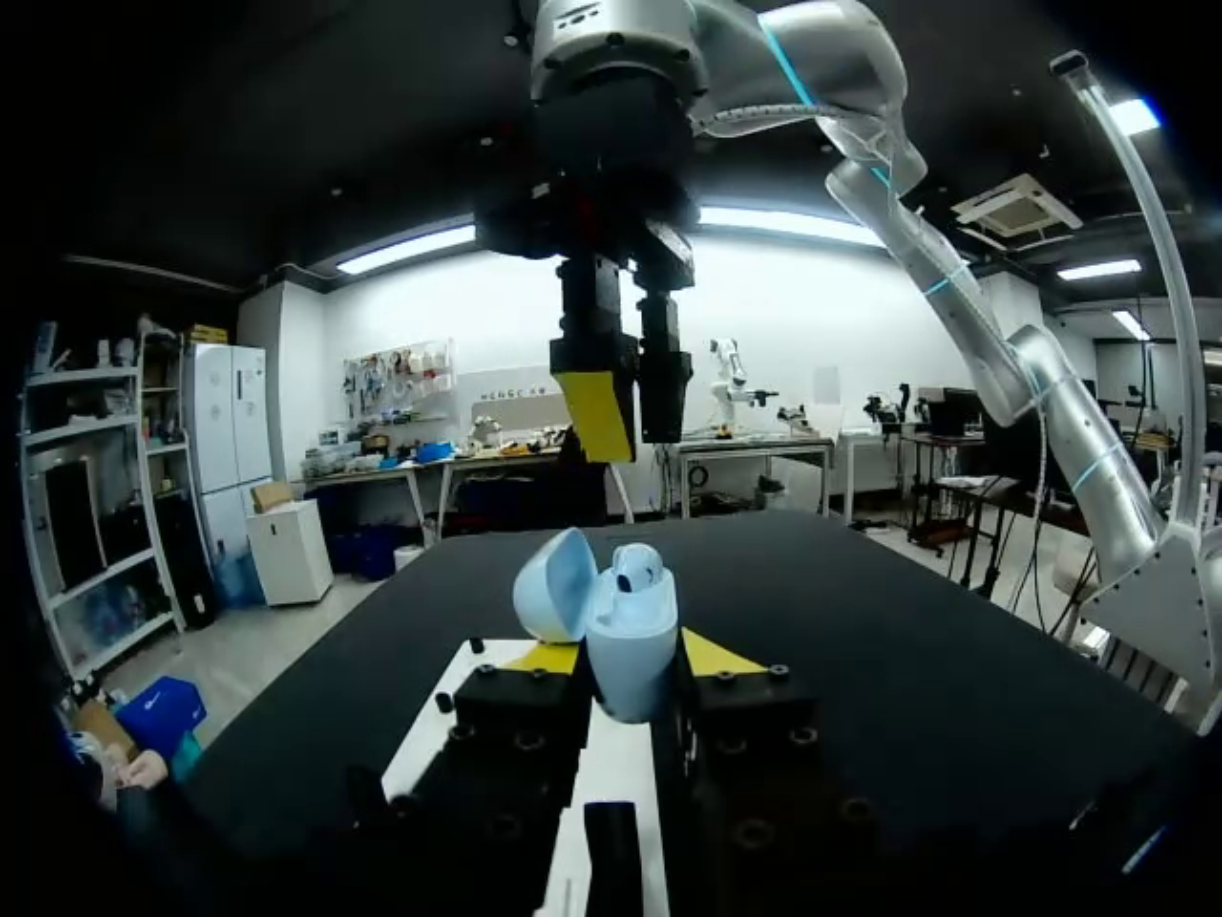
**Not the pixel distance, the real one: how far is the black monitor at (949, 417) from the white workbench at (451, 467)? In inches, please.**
136.1

